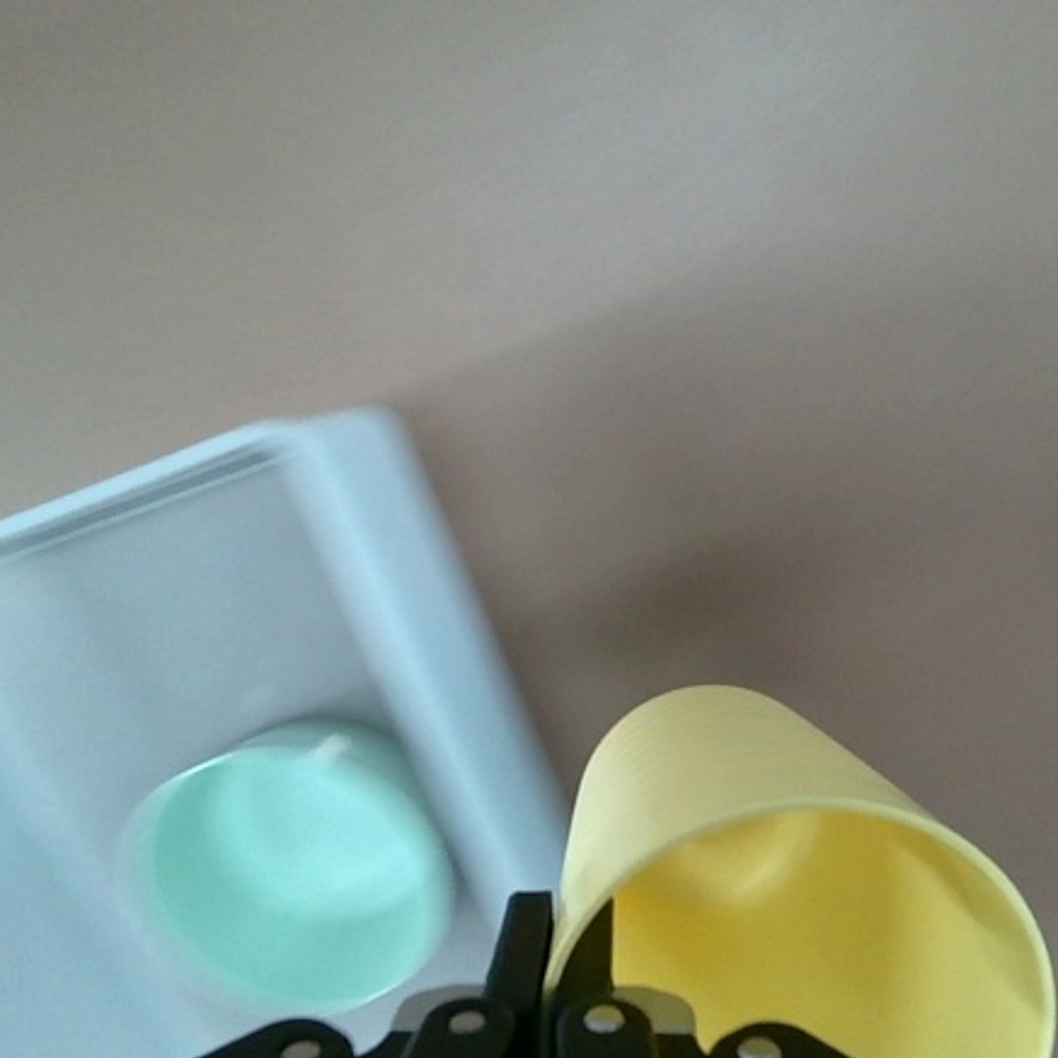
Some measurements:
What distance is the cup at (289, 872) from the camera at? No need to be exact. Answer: 16 inches.
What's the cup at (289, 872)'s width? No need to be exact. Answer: 5 inches.
